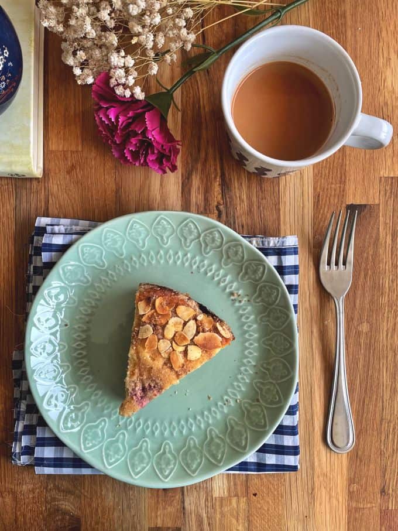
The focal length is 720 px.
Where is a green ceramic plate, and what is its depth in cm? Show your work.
Location: (102, 348)
Endpoints: (79, 240), (243, 458)
Apparent size = √((243 - 79)² + (458 - 240)²) = 273 px
Real size ≈ 20.7 cm
Depth = focal length × real size / apparent size = 720 × 20.7 / 273 = 54.6 cm
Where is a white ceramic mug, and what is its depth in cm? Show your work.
Location: (328, 72)
Endpoints: (235, 53), (386, 144)
Apparent size = √((386 - 235)² + (144 - 53)²) = 176 px
Real size ≈ 12.4 cm
Depth = focal length × real size / apparent size = 720 × 12.4 / 176 = 50.7 cm
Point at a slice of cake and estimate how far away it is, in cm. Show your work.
Location: (168, 342)
Endpoints: (123, 415), (194, 300)
Apparent size = √((194 - 123)² + (415 - 300)²) = 135 px
Real size ≈ 10.0 cm
Depth = focal length × real size / apparent size = 720 × 10.0 / 135 = 53.3 cm
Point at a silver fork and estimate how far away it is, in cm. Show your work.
Location: (338, 292)
Endpoints: (340, 211), (340, 452)
Apparent size = 452 - 211 = 241 px
Real size ≈ 18.9 cm
Depth = focal length × real size / apparent size = 720 × 18.9 / 241 = 56.5 cm
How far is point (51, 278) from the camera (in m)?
0.540
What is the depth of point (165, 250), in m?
0.557
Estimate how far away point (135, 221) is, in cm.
54.6
